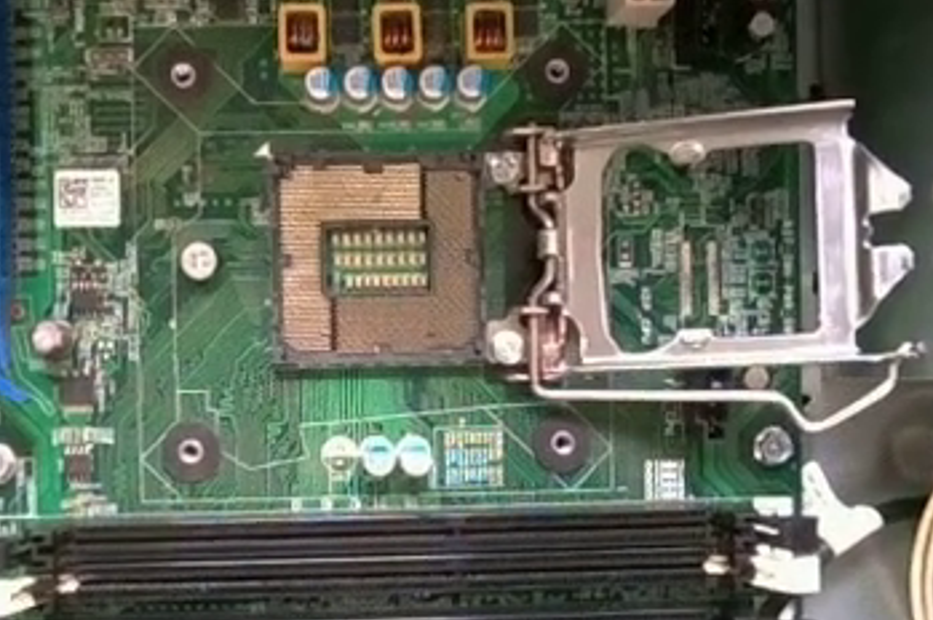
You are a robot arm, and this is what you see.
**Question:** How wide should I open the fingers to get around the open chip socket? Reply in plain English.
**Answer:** The open chip socket has a width of 3.9 cm.

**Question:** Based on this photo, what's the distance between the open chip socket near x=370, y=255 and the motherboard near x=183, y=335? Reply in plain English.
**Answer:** The distance of the open chip socket from the motherboard is about 4.1 cm.

